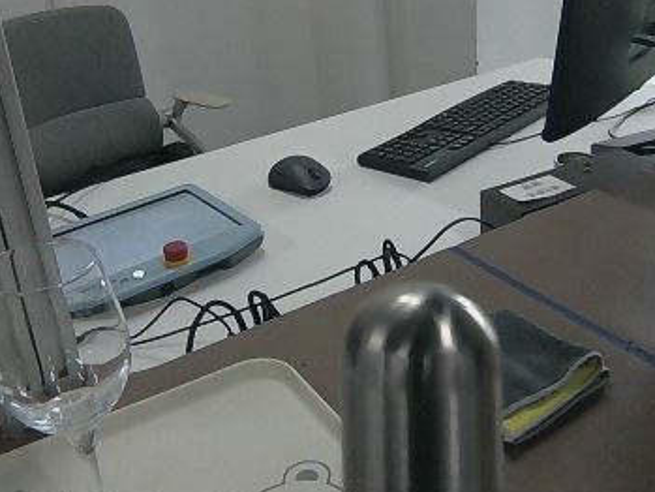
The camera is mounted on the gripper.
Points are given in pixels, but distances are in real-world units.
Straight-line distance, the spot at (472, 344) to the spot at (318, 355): 0.56 meters.
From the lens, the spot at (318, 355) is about 0.66 meters away.
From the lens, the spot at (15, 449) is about 0.61 meters away.
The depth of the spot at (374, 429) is 0.11 meters.
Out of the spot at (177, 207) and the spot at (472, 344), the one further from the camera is the spot at (177, 207).
